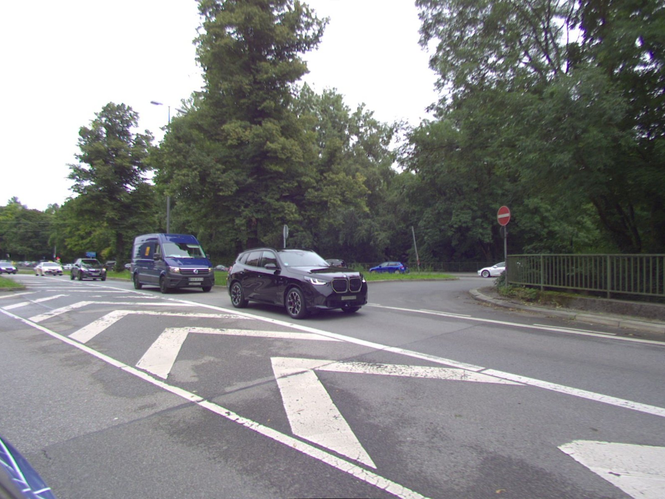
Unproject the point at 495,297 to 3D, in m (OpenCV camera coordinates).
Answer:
(4.94, 1.43, 12.52)

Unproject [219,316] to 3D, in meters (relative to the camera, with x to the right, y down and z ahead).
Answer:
(-2.81, 1.62, 10.35)

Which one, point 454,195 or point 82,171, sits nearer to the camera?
point 82,171

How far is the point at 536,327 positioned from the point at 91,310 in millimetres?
11856

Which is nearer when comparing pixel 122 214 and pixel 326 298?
pixel 326 298

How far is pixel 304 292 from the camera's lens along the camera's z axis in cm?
946

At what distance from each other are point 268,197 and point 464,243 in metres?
35.6

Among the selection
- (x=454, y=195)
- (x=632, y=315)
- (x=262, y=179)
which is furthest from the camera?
(x=454, y=195)

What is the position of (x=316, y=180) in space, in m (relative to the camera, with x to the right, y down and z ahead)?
(-0.93, -3.83, 23.67)

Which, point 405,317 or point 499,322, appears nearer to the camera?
point 499,322

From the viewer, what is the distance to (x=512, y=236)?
46099mm

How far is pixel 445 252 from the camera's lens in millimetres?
50291

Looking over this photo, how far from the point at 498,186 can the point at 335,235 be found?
24.5m

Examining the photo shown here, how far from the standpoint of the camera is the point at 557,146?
398 inches

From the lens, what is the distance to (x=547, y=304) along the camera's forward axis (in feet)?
34.9

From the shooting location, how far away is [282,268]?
1185 centimetres

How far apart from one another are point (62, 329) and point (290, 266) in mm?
5617

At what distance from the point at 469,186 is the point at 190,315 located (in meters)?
39.9

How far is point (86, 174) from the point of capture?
39.1 metres

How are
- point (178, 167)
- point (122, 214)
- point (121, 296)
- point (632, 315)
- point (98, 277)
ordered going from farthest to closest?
1. point (122, 214)
2. point (98, 277)
3. point (178, 167)
4. point (121, 296)
5. point (632, 315)

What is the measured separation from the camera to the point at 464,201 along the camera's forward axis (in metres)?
41.1

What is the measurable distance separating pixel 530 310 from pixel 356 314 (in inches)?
175

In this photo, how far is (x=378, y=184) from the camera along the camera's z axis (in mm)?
59735
